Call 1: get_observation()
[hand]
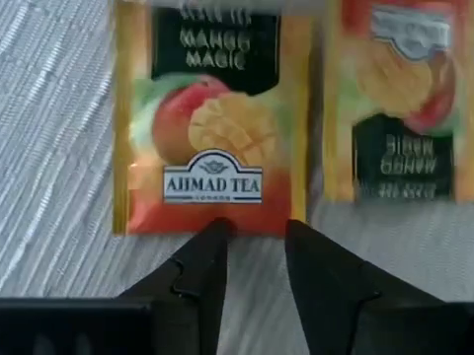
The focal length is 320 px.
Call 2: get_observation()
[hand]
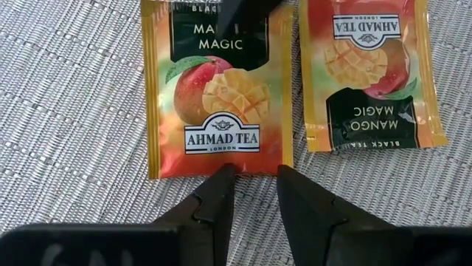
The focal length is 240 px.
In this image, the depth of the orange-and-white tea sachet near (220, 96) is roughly 11.0 cm.
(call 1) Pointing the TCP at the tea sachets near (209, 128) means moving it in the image up.
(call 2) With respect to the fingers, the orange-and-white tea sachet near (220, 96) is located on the left.
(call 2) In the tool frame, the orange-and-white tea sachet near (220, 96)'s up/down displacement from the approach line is 3.4 cm up.
